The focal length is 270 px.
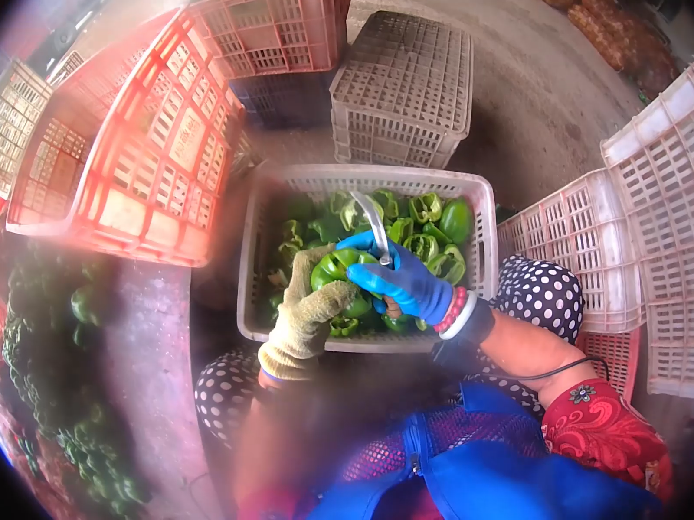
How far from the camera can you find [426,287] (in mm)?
292

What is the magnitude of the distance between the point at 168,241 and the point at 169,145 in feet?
0.43

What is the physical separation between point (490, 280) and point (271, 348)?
0.42 m

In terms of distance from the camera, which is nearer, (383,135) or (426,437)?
(426,437)

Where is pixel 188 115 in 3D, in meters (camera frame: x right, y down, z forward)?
(-0.235, -0.206, 0.297)

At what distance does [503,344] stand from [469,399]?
0.08m

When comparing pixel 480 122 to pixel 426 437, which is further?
pixel 480 122

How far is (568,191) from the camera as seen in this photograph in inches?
14.65

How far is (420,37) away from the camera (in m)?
0.56

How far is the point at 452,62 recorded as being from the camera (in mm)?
542

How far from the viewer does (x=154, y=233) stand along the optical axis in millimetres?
274

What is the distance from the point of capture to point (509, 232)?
2.071ft

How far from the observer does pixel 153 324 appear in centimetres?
41.2

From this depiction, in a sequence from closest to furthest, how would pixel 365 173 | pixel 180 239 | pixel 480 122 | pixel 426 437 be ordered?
pixel 426 437 < pixel 180 239 < pixel 365 173 < pixel 480 122

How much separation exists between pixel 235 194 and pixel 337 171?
0.26 meters

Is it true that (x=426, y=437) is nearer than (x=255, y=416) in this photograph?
Yes

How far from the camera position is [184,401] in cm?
38.7

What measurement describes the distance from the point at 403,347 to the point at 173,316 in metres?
0.44

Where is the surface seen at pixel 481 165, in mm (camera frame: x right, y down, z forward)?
(476, -332, 817)

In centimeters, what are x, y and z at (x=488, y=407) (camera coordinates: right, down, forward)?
(17.0, 18.4, 25.8)

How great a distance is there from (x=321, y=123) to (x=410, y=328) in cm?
70.6

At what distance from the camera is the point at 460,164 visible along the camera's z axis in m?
0.86

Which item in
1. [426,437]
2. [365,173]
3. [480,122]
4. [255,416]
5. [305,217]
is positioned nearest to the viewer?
[426,437]
